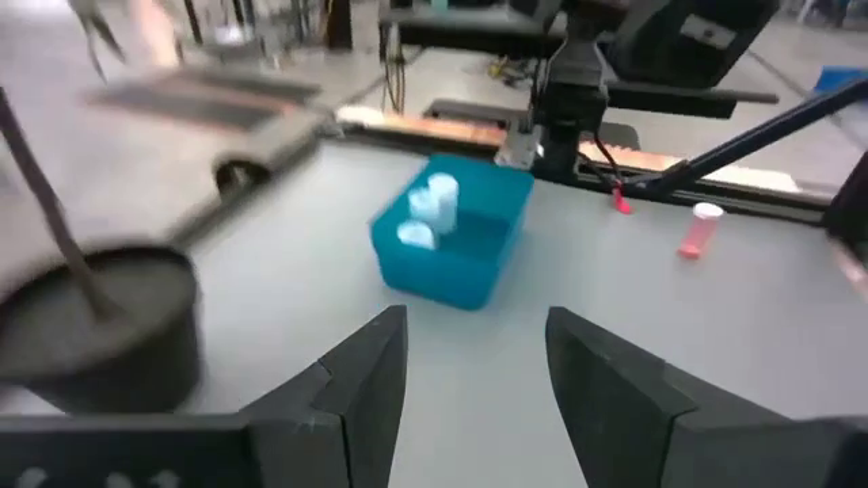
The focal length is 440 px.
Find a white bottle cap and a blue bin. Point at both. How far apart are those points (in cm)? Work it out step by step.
White bottle cap: at (414, 232), depth ≈ 40.5 cm
Blue bin: at (450, 273), depth ≈ 39.0 cm
Gap across the image ≈ 4.9 cm
Depth gap = 40.5 − 39.0 = 1.5 cm
Distance = √(gap across the image² + depth gap²) = √(4.9² + 1.5²) = 5.1 cm
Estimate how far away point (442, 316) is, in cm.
40.6
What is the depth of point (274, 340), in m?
0.38
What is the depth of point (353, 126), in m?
0.72
